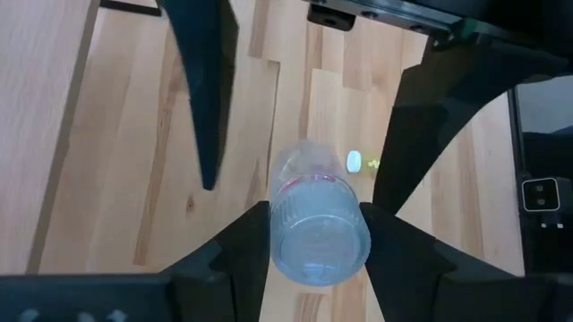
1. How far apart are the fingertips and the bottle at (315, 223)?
0.8 in
